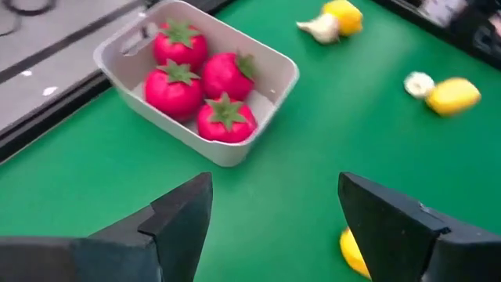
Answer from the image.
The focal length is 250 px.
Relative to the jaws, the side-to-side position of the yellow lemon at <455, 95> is 29 cm to the right.
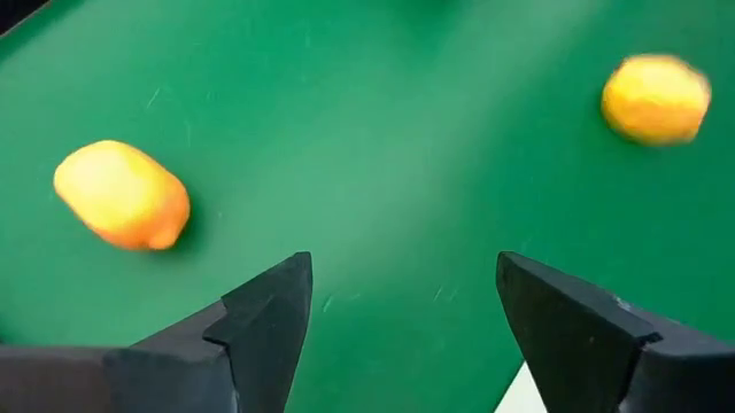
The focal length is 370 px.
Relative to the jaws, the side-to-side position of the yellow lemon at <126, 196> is 14 cm to the left.
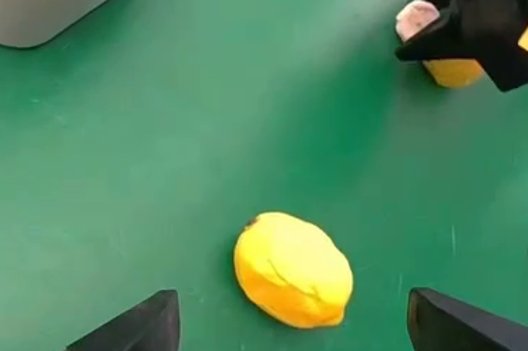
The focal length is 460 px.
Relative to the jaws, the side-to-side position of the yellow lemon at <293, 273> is 1 cm to the right.
